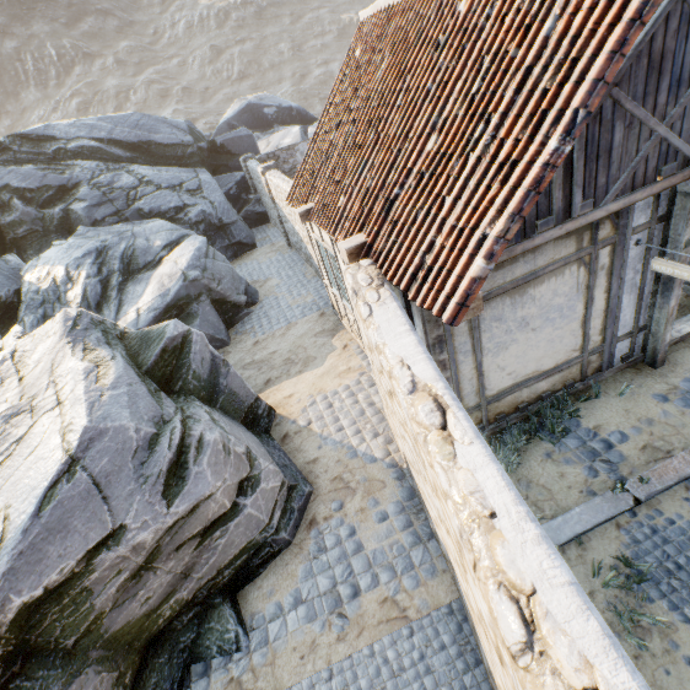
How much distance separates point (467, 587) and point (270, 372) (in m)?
7.05

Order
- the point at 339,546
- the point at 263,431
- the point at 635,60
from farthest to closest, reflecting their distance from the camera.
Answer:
the point at 263,431, the point at 339,546, the point at 635,60

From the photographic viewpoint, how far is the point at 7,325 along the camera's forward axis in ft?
34.5

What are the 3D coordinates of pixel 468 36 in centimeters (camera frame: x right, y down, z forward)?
(151, -379, 497)

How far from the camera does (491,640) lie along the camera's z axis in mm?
2343

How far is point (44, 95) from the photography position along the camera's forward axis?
6282 centimetres

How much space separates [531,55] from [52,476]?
6230 millimetres

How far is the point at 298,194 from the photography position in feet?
30.5

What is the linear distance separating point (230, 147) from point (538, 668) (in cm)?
2408

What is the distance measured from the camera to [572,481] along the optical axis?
530 cm

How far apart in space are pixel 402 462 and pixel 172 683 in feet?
13.3

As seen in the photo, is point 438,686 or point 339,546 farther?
point 339,546

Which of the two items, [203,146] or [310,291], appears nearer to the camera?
[310,291]

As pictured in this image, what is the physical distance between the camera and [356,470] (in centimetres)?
638

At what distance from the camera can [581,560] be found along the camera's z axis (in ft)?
14.9

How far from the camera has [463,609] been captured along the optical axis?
4.43 meters

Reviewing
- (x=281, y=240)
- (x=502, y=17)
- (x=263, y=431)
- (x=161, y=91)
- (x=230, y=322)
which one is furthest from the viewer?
(x=161, y=91)

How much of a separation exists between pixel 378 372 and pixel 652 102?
3991mm

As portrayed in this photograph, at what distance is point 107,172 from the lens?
56.0 ft

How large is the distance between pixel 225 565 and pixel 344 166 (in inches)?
266

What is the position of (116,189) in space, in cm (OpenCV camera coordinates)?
(-970, -654, 1644)

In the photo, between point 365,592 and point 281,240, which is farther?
point 281,240

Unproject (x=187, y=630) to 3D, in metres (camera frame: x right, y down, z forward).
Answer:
(-1.99, 3.59, 4.78)
